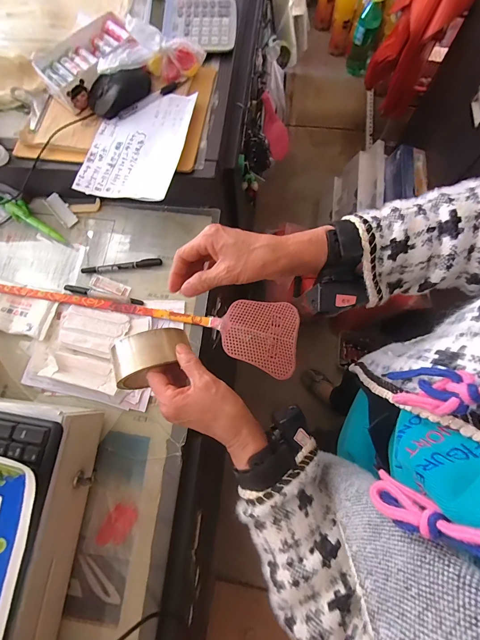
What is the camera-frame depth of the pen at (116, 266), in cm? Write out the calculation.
Edge pixels: (80, 270), (162, 261)
Actual size parallel to the image plane ≈ 14.1 cm
Size in pixels = √((162 - 80)² + (270 - 261)²) = 82 px
Focal length ≈ 300 px
Depth = focal length × actual size / size in pixels = 300 × 14.1 / 82 = 51.6 cm
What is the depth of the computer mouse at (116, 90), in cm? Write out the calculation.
Edge pixels: (90, 109), (147, 71)
Actual size parallel to the image plane ≈ 11.2 cm
Size in pixels = √((147 - 90)² + (109 - 71)²) = 69 px
Depth = focal length × actual size / size in pixels = 300 × 11.2 / 69 = 48.7 cm
